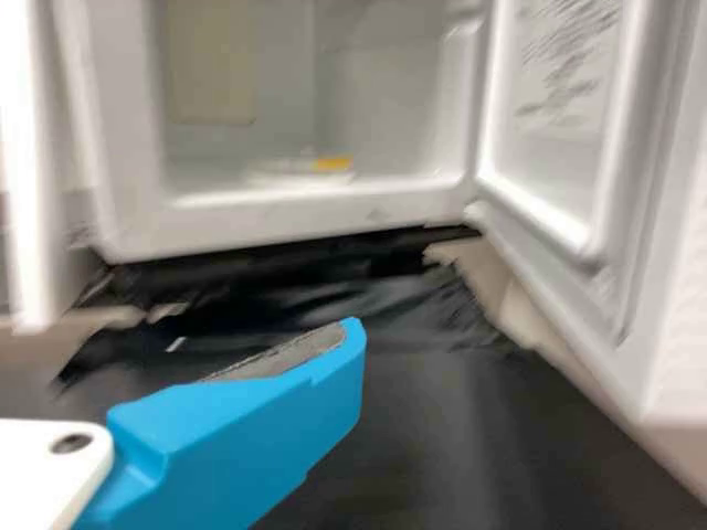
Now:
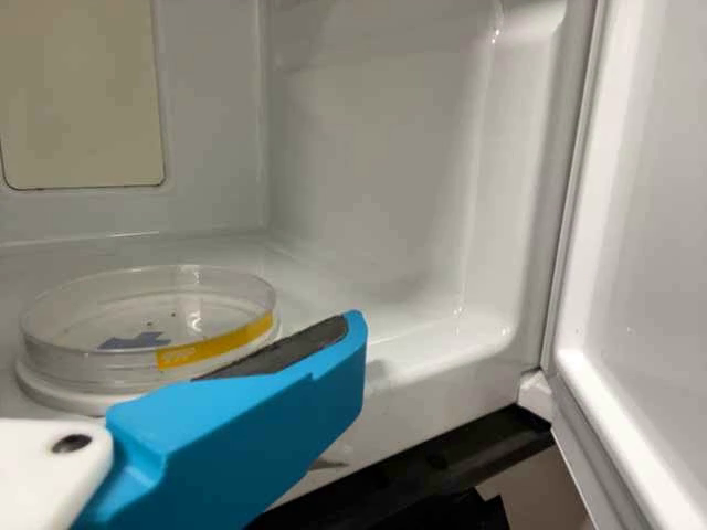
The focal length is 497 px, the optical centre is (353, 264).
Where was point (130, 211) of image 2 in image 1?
[233, 141]
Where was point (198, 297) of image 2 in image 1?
[302, 166]
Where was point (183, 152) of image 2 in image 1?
[265, 104]
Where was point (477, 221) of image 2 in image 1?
[443, 127]
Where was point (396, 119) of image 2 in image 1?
[401, 78]
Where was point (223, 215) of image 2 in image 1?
[287, 147]
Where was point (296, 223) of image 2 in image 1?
[336, 150]
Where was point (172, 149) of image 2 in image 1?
[259, 102]
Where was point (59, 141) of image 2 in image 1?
[196, 94]
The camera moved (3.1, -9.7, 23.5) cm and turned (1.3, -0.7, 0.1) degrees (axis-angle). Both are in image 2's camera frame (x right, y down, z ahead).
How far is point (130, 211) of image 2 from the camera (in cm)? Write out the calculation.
In image 1: (233, 141)
Lens distortion: small
Corrected for the turn = (233, 141) rotated by (-1.3, 0.7, -0.1) degrees = (240, 153)
Disparity in x = 240 - 130 = 110 px
Pixels from centre = 240 - 353 = -113 px
Depth = (focal length · move right - pixels from centre · move ahead) / disparity = (497 · 3.1 - (-113) · 23.5) / 110 = (1540.7 - (-2655.5)) / 110 = 4196.2 / 110 = 38.1 cm
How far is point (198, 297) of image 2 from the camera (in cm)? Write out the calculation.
In image 1: (302, 166)
Lens distortion: small
Corrected for the turn = (302, 166) rotated by (-1.3, 0.7, -0.1) degrees = (308, 178)
Disparity in y = 178 - 297 = -119 px
Pixels from centre = 178 - 264 = -86 px
Depth = (focal length · move down - pixels from centre · move ahead) / disparity = (497 · (-9.7) - (-86) · 23.5) / (-119) = (-4820.9 - (-2021)) / (-119) = -2799.9 / (-119) = 23.5 cm
